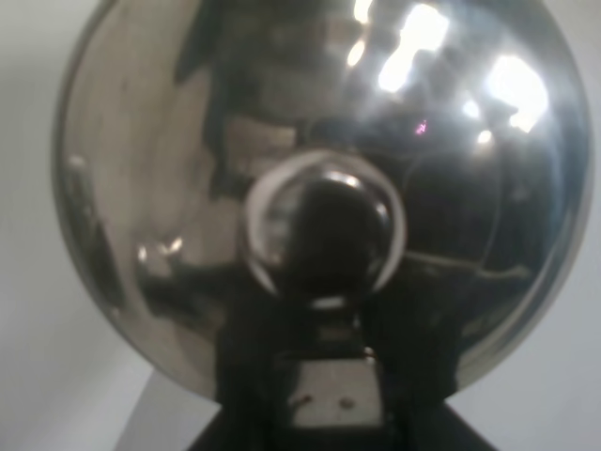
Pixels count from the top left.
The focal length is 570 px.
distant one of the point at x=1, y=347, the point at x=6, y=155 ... the point at x=1, y=347
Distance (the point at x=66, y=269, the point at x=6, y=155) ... 2.3 inches
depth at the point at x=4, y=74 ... 6.5 inches
